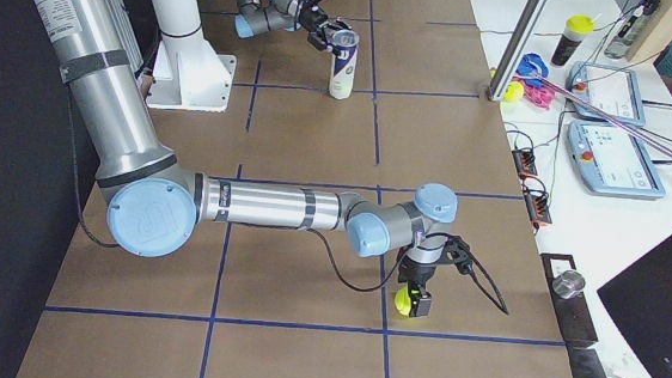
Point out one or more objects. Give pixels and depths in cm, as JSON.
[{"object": "cup with yellow lid", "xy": [576, 26], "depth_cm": 156.4}, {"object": "orange black circuit board", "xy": [524, 158], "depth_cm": 138.0}, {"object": "spare tennis ball on desk", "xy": [513, 91], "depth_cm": 154.4}, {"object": "small metal cup", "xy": [569, 284], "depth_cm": 108.4}]
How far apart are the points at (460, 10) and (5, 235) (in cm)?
171.8
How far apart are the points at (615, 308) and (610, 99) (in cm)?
126.5
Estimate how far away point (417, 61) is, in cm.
156.3
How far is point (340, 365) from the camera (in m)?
0.963
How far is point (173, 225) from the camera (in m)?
0.624
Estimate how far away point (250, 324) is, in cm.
101.3
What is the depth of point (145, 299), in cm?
105.1
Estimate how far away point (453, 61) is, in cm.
155.9
